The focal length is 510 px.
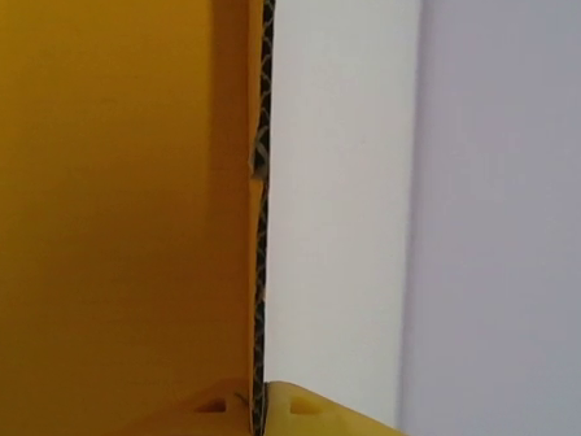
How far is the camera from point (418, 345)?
1.686 ft

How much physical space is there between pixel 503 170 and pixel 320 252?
0.653 ft

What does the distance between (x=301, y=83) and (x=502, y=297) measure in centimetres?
28.8

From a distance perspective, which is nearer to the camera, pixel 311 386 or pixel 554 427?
pixel 311 386

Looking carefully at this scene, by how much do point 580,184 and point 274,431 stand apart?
1.343 feet

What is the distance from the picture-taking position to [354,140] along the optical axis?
0.357 m

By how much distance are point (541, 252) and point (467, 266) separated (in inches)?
2.47

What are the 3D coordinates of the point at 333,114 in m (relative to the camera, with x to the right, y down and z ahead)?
(0.027, -0.066, 0.328)

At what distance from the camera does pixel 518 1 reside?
40.7cm

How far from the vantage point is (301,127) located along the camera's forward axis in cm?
29.5

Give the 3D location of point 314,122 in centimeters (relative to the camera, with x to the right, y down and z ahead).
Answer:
(1.4, -5.8, 30.8)

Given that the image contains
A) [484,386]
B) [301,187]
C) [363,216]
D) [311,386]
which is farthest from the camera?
[484,386]

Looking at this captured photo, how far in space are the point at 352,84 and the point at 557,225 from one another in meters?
0.214

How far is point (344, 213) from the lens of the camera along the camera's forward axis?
1.173ft

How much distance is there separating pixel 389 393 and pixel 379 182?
22.0 centimetres

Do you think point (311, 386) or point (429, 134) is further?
point (429, 134)

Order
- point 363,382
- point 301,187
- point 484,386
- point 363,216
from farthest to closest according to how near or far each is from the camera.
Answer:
point 484,386, point 363,382, point 363,216, point 301,187

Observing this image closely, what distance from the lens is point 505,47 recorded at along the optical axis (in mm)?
418

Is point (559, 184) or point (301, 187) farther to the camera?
point (559, 184)

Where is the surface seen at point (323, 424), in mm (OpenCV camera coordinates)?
(5, 30, 75)

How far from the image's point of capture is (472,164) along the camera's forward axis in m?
0.450

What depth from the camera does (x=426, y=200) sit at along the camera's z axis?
0.481 meters

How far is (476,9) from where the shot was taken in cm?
42.4
